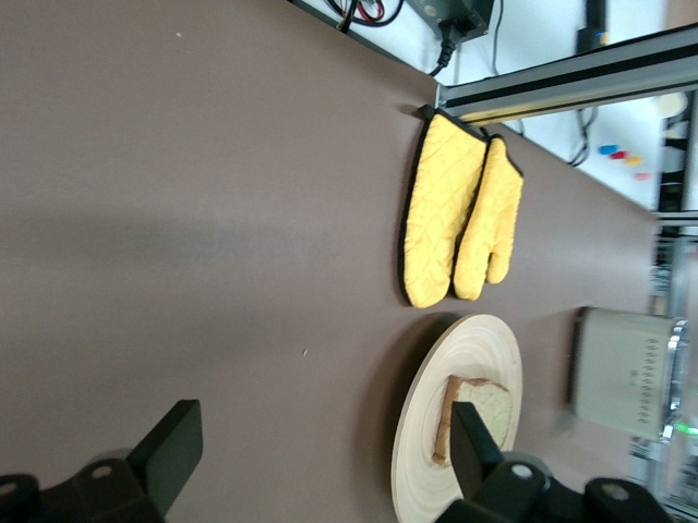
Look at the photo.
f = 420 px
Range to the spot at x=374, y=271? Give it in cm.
The spot at x=374, y=271 sits about 46.7 cm away.
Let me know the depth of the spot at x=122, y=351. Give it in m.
That's 0.291 m.
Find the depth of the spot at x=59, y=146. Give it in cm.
Around 25.8 cm.
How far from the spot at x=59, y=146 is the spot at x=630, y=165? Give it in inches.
Straight line: 53.1 in.
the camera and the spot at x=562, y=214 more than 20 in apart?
Yes
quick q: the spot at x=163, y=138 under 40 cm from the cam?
Yes
